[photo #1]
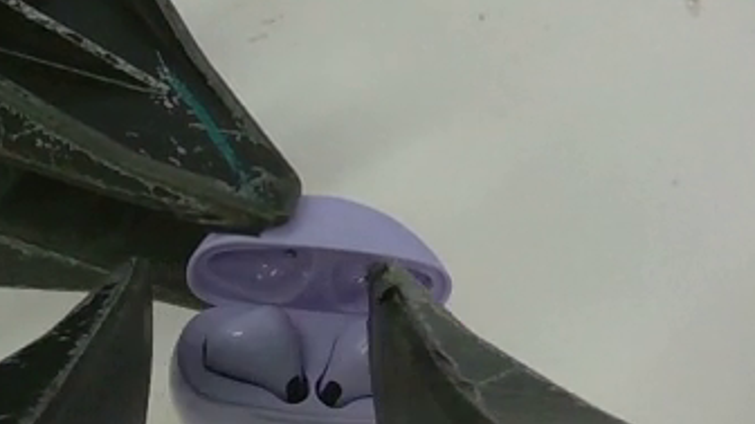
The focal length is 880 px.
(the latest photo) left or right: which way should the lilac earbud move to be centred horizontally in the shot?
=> Right
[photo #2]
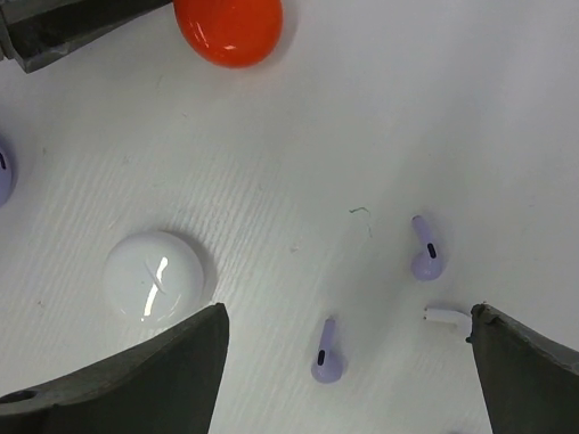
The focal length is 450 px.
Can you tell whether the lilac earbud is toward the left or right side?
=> Right
